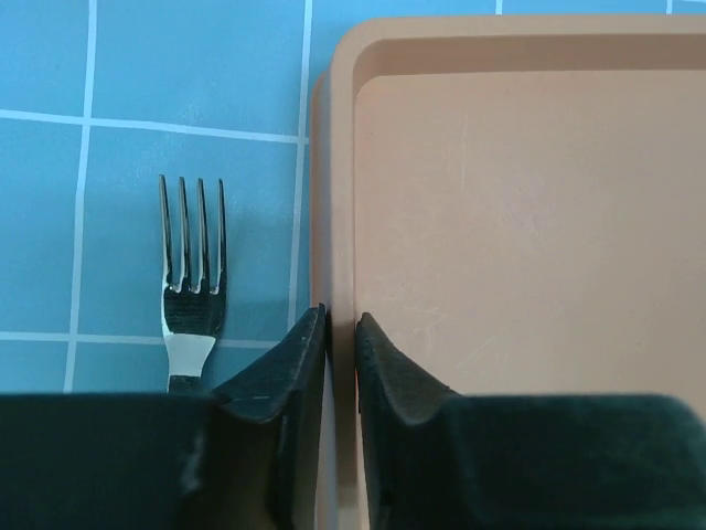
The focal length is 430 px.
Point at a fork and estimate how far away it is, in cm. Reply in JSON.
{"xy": [192, 306], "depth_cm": 16.5}
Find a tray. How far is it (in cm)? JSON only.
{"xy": [509, 179], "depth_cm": 17.7}
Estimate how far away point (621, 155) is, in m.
0.180
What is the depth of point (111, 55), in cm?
16.4
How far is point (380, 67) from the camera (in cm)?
17.0
